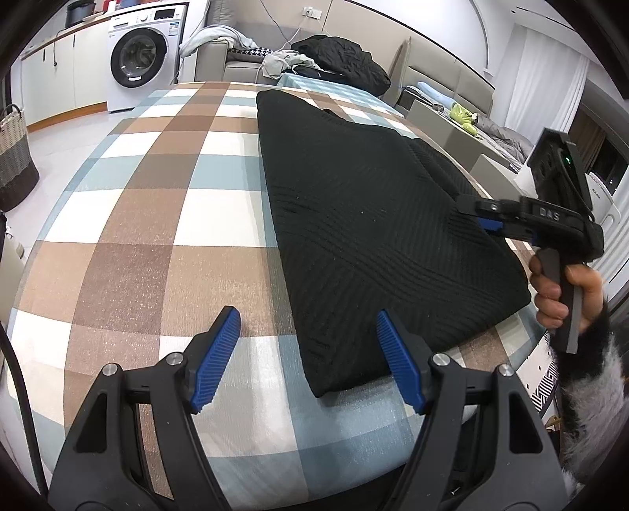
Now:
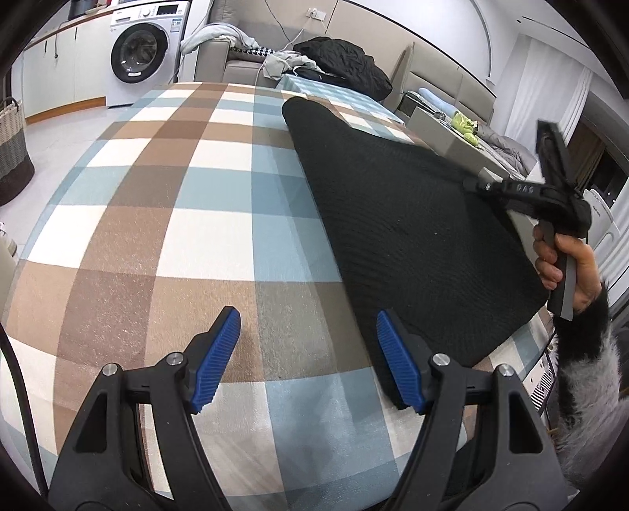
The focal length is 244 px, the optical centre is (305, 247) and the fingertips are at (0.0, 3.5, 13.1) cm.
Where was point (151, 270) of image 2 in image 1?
[168, 240]
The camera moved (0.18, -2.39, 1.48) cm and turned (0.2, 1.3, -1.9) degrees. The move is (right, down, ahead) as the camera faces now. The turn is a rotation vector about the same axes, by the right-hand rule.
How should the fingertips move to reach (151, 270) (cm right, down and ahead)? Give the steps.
Same point in image 1: (168, 240)
Lens distortion: too large to triangulate
Estimated depth ≈ 14.2 cm
Right of the camera ≈ -10.6 cm
Down from the camera ≈ 1.5 cm
From the fingertips = (right, down, depth) - fingertips = (-10.6, 1.5, 14.2) - (0.0, 3.5, 13.1) = (-10.6, -2.0, 1.1) cm
Between the fingers? no
